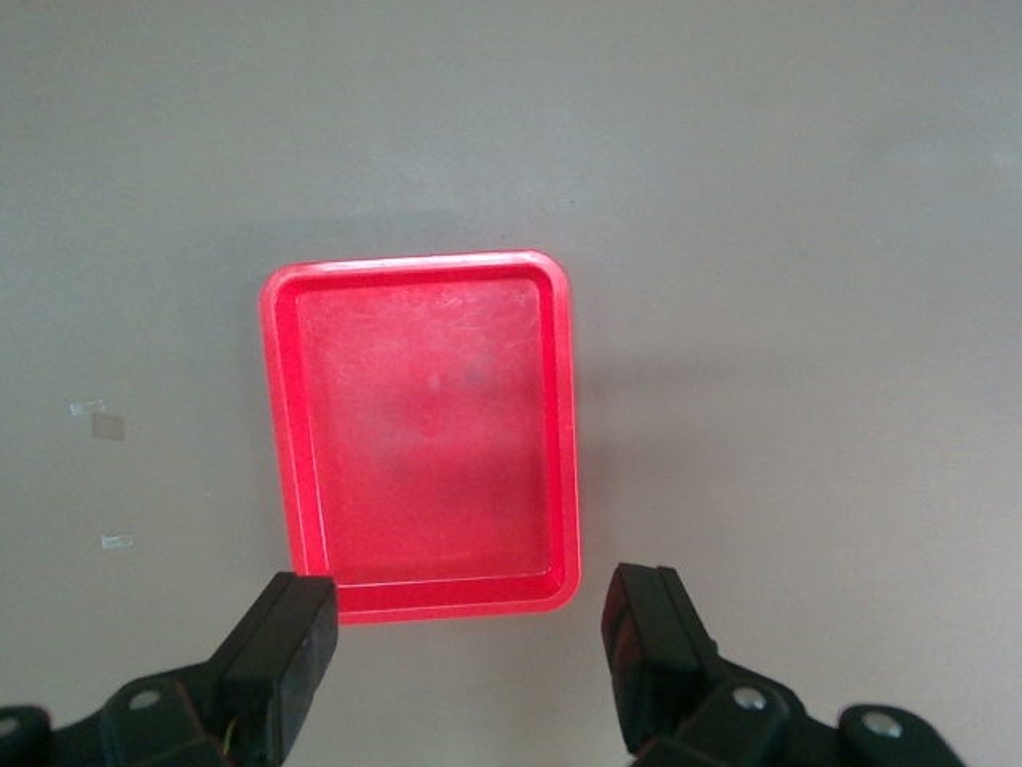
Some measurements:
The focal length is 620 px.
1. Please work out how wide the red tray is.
~26 centimetres
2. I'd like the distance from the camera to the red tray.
~57 centimetres
